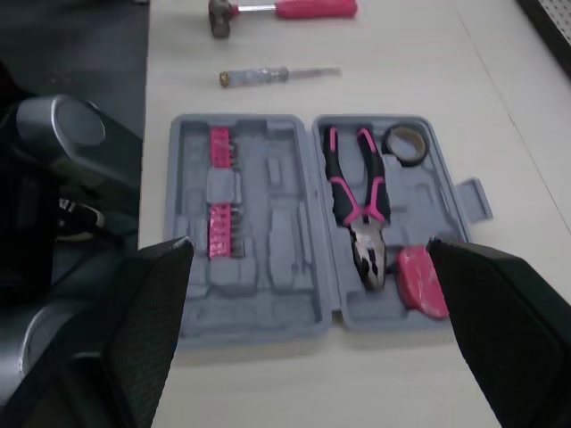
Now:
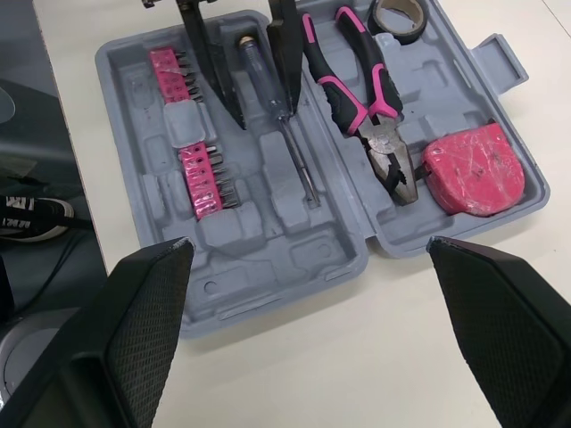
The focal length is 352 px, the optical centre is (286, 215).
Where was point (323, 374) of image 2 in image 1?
[270, 411]
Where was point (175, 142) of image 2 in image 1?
[209, 197]
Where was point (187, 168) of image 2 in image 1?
[212, 219]
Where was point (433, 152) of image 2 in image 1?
[404, 256]
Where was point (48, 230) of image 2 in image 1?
[78, 233]
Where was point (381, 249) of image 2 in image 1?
[343, 321]
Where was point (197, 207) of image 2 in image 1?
[211, 250]
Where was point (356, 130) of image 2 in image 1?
[348, 223]
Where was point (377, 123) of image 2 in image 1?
[366, 222]
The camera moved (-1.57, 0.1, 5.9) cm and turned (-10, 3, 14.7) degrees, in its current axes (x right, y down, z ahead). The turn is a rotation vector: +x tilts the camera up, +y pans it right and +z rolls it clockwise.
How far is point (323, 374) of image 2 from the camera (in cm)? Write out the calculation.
Same point in image 1: (270, 411)
Lens distortion: small
Without the rotation = (270, 411) rotated by (10, -3, -14.7) degrees = (293, 338)
Shift in y = 338 − 374 = -36 px
Pixels from centre = 338 − 215 = 123 px
Depth = (focal length × move down − pixels from centre × move ahead) ÷ shift = (352 × 0.1 − 123 × 5.9) ÷ (-36) = (35.2 − 725.7) ÷ (-36) = -690.5 ÷ (-36) = 19.2 cm
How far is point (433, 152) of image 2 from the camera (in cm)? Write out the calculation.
Same point in image 1: (404, 256)
Lens distortion: small
Without the rotation = (404, 256) rotated by (10, -3, -14.7) degrees = (383, 166)
Shift in x = 383 − 433 = -50 px
Pixels from centre = 383 − 286 = 97 px
Depth = (focal length × move right − pixels from centre × move ahead) ÷ shift = (352 × (-1.57) − 97 × 5.9) ÷ (-50) = (-552.64 − 572.3) ÷ (-50) = -1124.94 ÷ (-50) = 22.5 cm
